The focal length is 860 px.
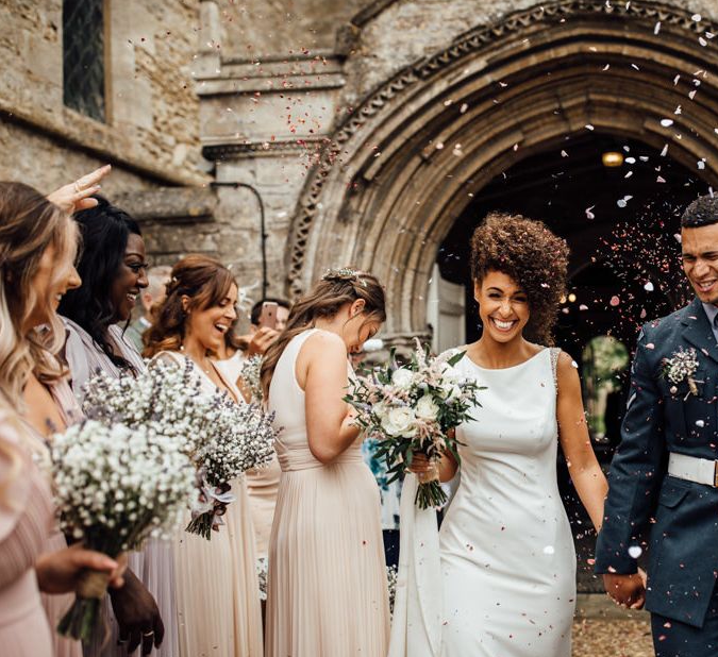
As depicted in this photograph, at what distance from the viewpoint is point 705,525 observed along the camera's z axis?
2.81 meters

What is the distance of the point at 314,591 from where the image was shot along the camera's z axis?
330cm

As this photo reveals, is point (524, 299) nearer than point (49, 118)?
Yes

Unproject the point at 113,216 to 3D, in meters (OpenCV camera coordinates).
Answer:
(-0.89, -0.41, 3.14)

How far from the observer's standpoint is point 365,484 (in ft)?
11.4

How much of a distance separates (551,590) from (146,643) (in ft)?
4.62

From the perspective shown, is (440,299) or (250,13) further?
(250,13)

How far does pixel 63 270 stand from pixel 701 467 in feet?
6.86

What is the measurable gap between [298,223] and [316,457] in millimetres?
5048

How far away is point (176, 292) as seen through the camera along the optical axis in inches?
157

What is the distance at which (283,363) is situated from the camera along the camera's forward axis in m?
3.43

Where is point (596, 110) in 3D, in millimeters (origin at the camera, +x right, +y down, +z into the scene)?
(2333, -2150, 8421)

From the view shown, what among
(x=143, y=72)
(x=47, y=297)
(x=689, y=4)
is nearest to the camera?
(x=47, y=297)

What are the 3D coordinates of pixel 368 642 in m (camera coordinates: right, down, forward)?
(0.04, 1.22, 3.32)

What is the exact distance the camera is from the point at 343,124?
8052mm

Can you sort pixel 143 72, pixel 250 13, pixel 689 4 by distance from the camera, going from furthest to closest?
1. pixel 250 13
2. pixel 143 72
3. pixel 689 4

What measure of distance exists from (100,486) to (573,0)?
7.02 m

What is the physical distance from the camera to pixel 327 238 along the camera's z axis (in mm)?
8103

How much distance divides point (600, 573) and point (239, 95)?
6.62m

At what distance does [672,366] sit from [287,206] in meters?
5.75

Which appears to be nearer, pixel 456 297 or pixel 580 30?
pixel 580 30

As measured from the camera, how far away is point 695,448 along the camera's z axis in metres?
2.87

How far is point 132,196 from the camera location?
28.9ft
